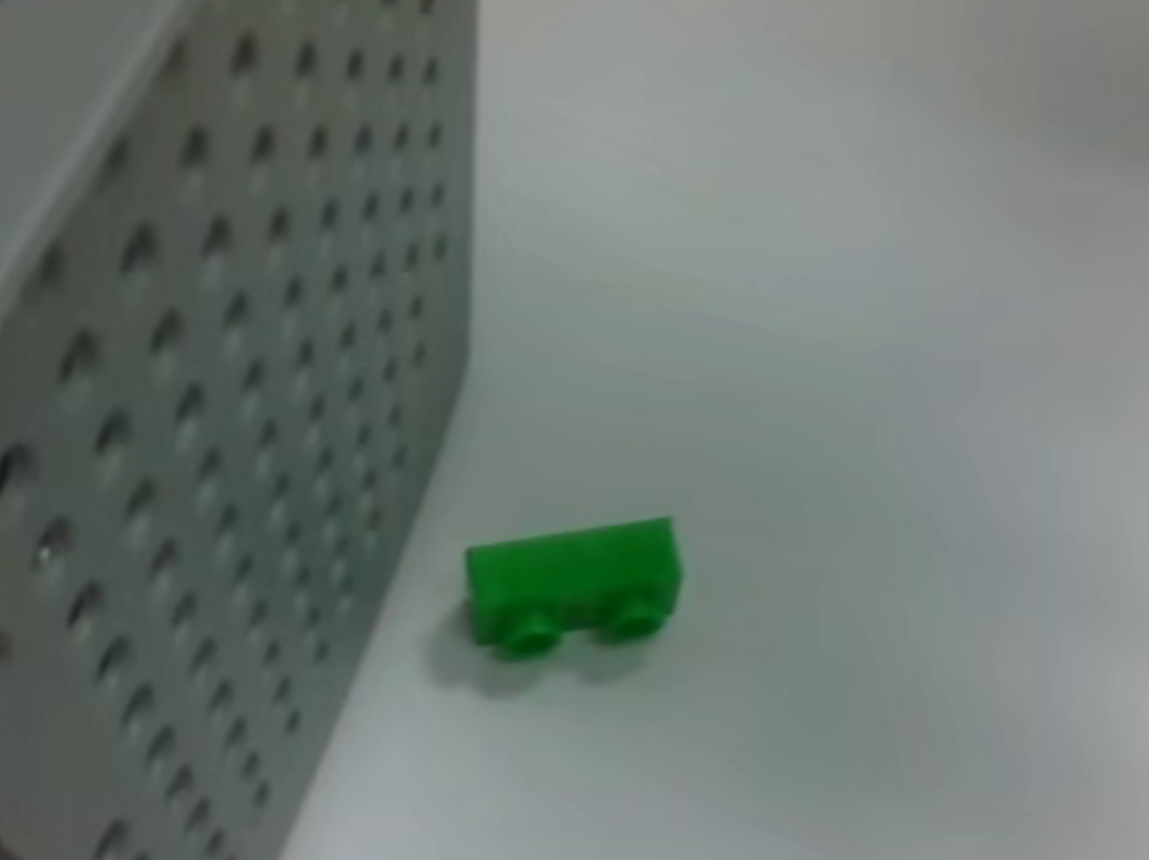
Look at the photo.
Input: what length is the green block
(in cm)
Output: about 3.1 cm
